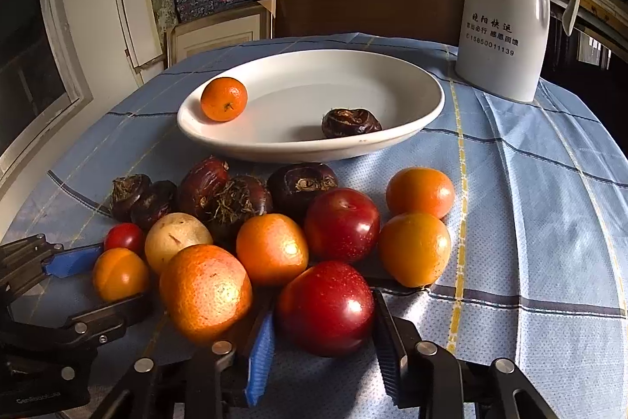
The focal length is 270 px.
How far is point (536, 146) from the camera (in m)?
0.211
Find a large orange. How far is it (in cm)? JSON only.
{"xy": [206, 293], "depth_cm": 9.4}
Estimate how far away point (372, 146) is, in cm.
16.2
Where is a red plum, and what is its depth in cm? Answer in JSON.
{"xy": [326, 308], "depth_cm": 9.5}
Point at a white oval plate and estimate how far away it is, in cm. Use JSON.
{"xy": [424, 89], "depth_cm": 22.8}
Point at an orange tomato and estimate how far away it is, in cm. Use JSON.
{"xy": [121, 274], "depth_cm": 11.4}
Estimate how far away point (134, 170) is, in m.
0.224
